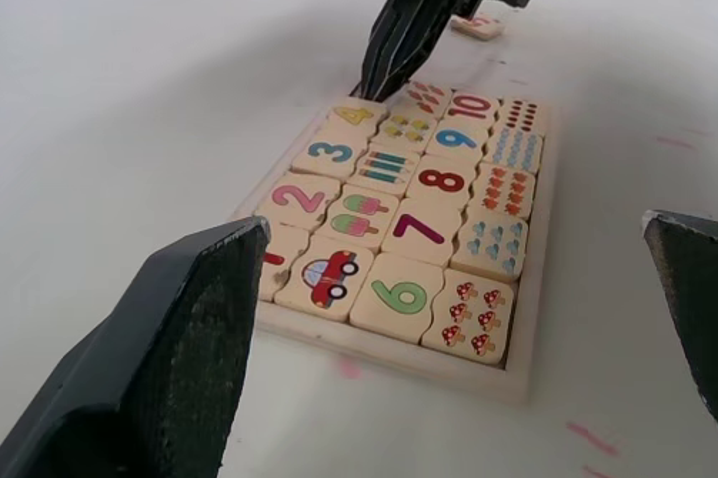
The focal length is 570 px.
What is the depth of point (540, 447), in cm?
16.9
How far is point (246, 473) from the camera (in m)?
0.155
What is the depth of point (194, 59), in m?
0.344
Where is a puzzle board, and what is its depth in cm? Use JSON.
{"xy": [407, 204], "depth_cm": 24.7}
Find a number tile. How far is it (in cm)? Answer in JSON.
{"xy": [400, 288], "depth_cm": 20.8}
